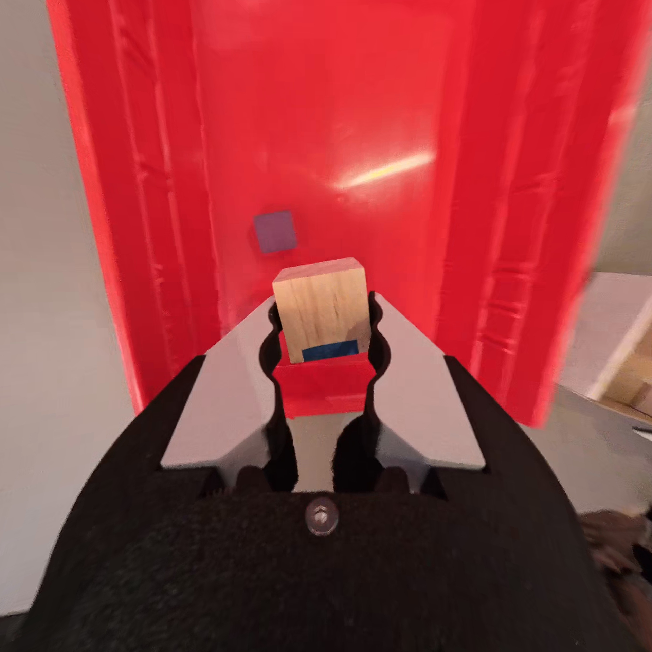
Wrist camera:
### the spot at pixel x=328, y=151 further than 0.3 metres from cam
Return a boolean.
false

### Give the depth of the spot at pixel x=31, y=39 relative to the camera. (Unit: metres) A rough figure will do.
~0.16 metres

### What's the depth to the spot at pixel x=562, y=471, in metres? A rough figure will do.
~0.32 metres

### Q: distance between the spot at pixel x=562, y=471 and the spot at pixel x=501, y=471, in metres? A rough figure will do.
~0.38 metres

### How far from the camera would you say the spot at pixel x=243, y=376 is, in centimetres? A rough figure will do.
~8 centimetres

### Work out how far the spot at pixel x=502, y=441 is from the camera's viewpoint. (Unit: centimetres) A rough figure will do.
~7 centimetres

